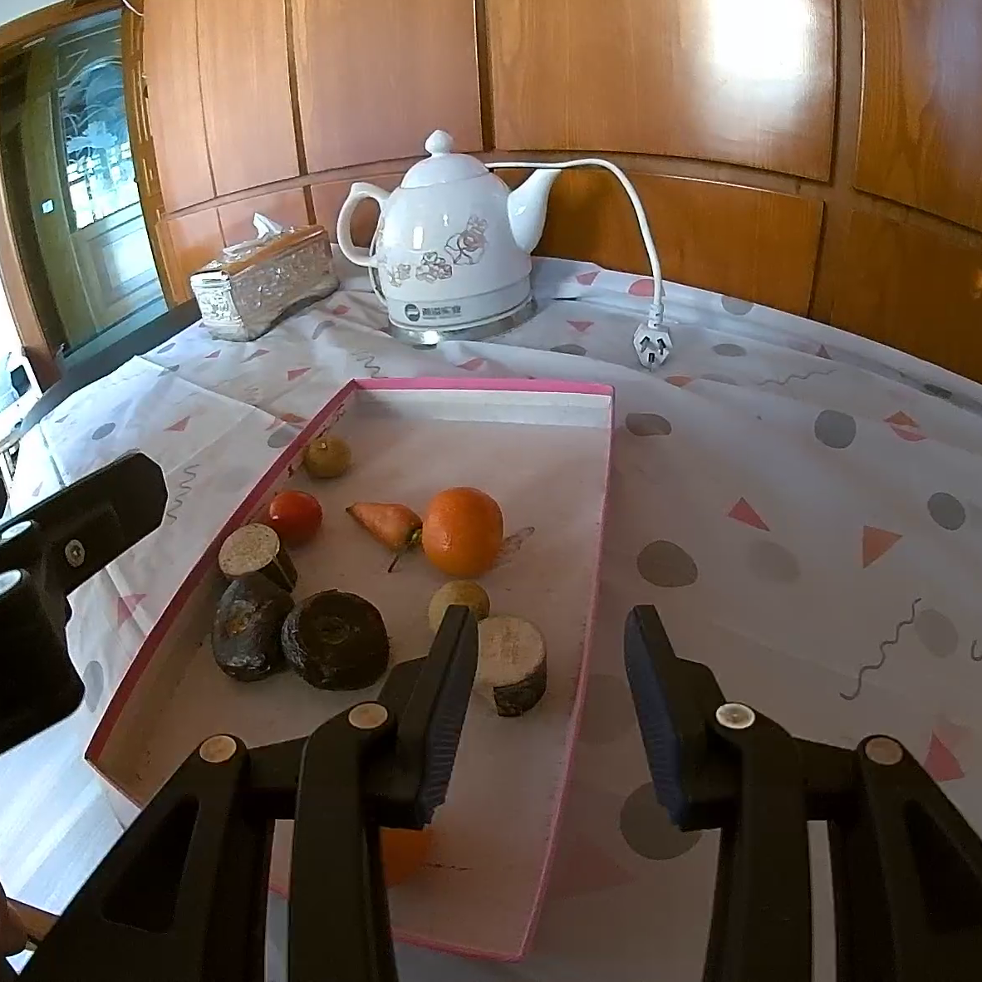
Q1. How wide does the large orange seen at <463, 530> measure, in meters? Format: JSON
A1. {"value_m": 0.036}

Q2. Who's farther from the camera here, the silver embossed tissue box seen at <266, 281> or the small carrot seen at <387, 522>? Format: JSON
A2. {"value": "silver embossed tissue box"}

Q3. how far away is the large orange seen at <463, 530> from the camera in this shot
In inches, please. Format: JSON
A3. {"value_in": 8.5}

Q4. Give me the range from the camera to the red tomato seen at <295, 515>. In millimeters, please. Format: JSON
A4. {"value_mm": 241}

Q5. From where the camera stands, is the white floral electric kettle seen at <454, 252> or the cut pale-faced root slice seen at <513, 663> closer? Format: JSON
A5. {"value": "cut pale-faced root slice"}

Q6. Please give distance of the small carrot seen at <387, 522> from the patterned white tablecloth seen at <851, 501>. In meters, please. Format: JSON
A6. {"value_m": 0.264}

